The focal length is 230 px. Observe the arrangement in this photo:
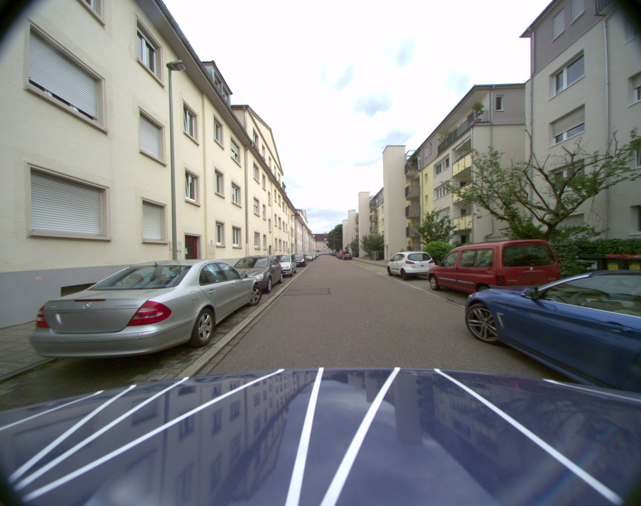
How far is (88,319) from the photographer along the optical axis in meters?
2.66

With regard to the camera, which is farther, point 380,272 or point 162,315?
point 380,272

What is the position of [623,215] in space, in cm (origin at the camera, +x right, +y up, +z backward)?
(1315, 176, -981)

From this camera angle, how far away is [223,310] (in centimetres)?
454

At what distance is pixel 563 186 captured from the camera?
1016cm

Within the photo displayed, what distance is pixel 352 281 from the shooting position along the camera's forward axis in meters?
12.3

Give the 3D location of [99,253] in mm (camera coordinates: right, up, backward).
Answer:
(-6192, 51, -6257)

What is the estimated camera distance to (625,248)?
26.7ft

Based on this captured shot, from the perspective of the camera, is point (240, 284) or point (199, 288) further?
point (240, 284)

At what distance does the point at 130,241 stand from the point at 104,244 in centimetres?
95

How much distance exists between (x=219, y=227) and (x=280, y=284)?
233 inches

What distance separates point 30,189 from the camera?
4.95 m

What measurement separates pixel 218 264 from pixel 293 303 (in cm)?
766

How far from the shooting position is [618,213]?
9.96 meters

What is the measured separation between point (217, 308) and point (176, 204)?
7447 mm

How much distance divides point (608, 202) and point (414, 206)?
22661 mm

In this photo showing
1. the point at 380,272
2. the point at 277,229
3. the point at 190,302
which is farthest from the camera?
the point at 277,229

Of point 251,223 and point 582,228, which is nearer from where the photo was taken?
point 582,228

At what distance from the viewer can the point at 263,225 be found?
22.5 meters

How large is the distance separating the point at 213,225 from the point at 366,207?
1861 inches

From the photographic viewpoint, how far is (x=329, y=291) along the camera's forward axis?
949 cm

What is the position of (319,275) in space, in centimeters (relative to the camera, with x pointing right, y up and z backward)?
(-14, -140, -1616)

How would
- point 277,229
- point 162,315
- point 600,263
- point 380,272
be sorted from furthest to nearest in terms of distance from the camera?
1. point 277,229
2. point 380,272
3. point 600,263
4. point 162,315
